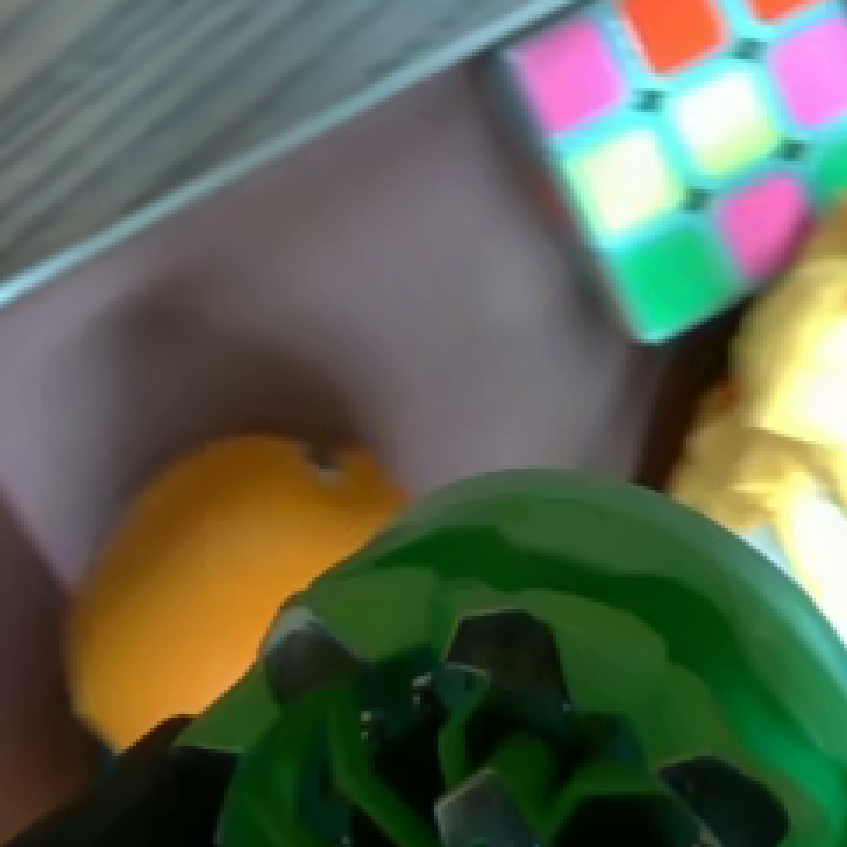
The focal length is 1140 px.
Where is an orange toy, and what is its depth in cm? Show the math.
Location: (250, 519)
Edge pixels: (74, 703), (313, 458)
Size in pixels = √((313 − 74)² + (703 − 458)²) = 342 px
Physical size ≈ 5.7 cm
Distance = focal length × physical size ÷ size in pixels = 1140 × 5.7 ÷ 342 = 19.0 cm
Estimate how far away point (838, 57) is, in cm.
18.9
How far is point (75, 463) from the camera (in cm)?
24.1
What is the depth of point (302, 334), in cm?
24.3
